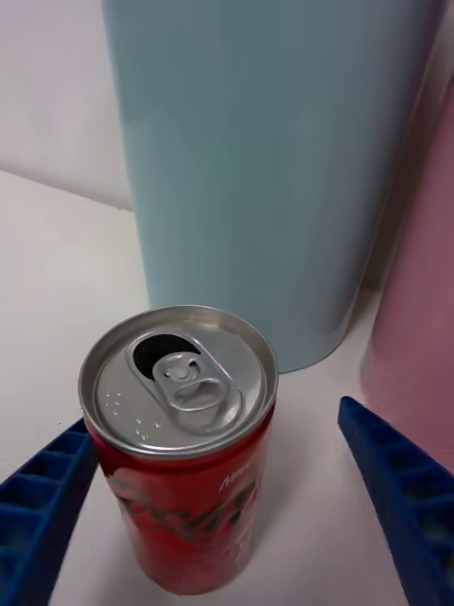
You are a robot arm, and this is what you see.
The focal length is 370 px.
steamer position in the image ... no steamer in view
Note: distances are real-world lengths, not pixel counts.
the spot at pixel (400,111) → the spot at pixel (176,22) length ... 9.4 centimetres
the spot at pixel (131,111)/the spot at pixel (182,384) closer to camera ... the spot at pixel (182,384)
